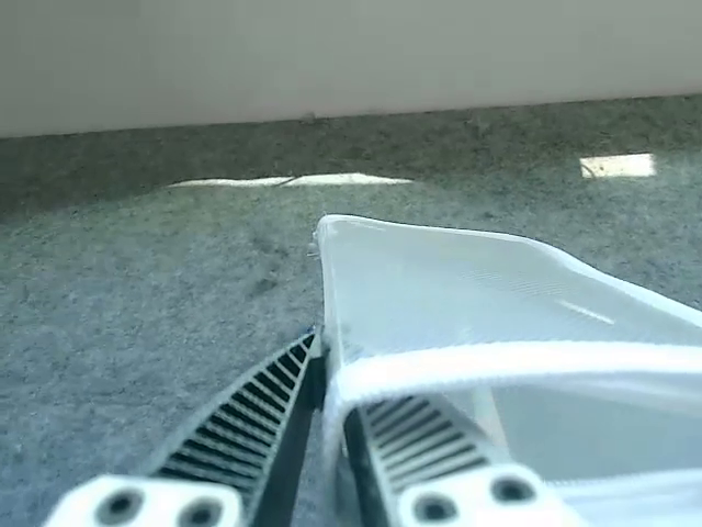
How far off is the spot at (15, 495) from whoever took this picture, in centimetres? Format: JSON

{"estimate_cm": 25.8}

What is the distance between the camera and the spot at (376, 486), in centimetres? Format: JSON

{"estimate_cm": 8.4}

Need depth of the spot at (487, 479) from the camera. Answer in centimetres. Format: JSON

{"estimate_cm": 7.9}

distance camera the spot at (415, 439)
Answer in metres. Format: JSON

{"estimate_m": 0.092}

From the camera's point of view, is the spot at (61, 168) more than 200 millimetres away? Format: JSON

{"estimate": true}

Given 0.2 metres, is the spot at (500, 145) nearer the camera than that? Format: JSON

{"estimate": false}

